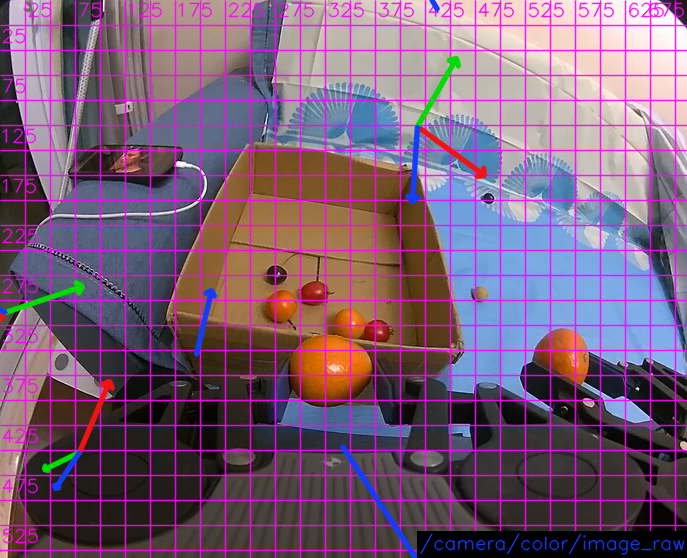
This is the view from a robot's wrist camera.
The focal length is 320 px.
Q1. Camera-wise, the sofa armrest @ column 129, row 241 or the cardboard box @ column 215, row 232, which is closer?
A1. sofa armrest

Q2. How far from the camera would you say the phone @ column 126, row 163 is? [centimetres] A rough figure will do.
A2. 32

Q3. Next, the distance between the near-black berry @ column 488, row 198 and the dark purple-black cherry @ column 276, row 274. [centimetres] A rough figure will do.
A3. 59

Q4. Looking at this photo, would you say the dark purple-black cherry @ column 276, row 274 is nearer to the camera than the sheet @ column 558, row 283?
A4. Yep.

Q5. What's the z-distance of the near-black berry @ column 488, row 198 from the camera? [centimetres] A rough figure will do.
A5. 71

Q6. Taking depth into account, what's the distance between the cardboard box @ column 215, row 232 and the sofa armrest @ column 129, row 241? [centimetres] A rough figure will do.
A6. 12

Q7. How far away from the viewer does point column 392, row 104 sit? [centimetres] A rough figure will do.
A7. 66

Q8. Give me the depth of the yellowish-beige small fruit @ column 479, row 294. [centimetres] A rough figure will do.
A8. 50

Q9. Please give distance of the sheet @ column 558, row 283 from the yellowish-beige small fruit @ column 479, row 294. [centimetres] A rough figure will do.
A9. 26

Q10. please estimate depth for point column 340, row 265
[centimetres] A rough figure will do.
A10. 47

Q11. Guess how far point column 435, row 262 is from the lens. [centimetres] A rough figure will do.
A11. 38

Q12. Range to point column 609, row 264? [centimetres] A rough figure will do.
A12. 67

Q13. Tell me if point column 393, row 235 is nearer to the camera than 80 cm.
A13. Yep.

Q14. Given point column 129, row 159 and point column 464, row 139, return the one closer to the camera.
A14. point column 129, row 159

